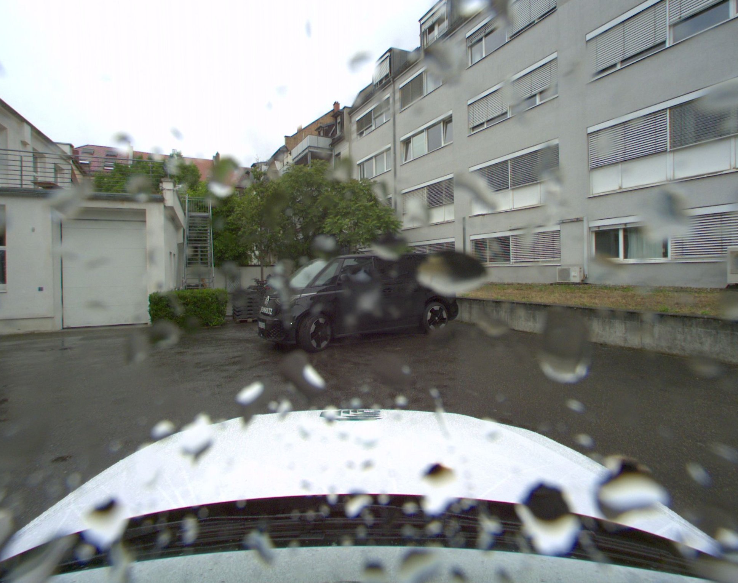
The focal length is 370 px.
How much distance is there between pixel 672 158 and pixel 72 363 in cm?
1857

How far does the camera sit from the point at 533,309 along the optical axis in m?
8.40

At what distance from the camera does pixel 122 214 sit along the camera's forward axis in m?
11.2

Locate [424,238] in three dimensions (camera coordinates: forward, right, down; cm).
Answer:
(1995, 289, -283)

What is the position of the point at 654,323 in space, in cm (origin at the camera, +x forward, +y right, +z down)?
(652, 472, 51)

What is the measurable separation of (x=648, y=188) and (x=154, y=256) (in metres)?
15.0

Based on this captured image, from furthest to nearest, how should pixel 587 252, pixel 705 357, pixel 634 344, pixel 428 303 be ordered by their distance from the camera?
1. pixel 587 252
2. pixel 428 303
3. pixel 634 344
4. pixel 705 357

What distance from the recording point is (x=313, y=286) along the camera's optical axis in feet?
23.6

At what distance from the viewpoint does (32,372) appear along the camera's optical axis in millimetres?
9967

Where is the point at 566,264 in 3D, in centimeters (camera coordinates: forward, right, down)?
(1341, 688, -98)

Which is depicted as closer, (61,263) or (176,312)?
(176,312)

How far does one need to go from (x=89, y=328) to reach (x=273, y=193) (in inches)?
395

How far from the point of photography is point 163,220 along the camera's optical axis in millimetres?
11259

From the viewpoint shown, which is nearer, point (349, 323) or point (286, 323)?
point (286, 323)

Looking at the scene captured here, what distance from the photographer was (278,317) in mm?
7091

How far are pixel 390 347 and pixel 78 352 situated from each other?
1002cm

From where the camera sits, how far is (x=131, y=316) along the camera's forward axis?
11.6m

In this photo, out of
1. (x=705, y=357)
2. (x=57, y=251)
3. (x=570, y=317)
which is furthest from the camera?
(x=57, y=251)

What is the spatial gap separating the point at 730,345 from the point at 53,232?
15394 millimetres

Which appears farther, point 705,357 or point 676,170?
point 676,170

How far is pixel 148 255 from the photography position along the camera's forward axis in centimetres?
1110

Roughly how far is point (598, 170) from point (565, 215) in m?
1.69

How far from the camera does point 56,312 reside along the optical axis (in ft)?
34.4
